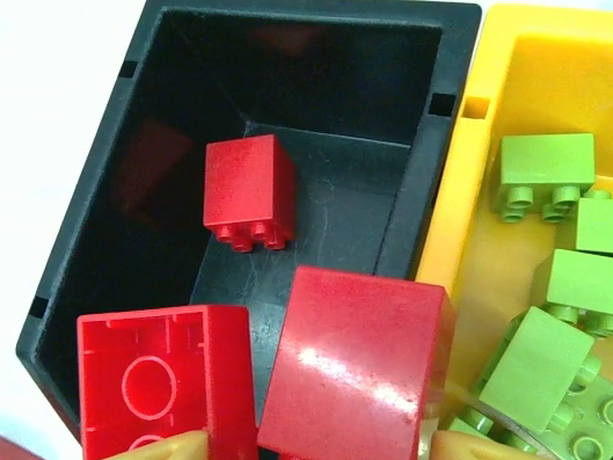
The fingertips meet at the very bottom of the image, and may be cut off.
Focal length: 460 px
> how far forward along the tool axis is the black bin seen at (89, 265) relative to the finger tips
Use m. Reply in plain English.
Projected onto the approach axis, the distance from the fingertips to the black bin seen at (89, 265) comes to 0.078 metres.
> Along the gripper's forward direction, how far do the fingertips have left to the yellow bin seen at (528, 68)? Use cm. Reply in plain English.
The axial distance from the jaws to the yellow bin seen at (528, 68) is 7.9 centimetres.
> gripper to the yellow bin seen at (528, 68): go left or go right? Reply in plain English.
The yellow bin seen at (528, 68) lies to the gripper's right.
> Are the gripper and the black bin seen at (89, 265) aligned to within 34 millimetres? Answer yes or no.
no
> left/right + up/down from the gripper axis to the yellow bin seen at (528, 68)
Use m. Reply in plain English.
Aligning the claw with the yellow bin seen at (528, 68) in the gripper's frame takes 0.062 metres to the right and 0.071 metres up.
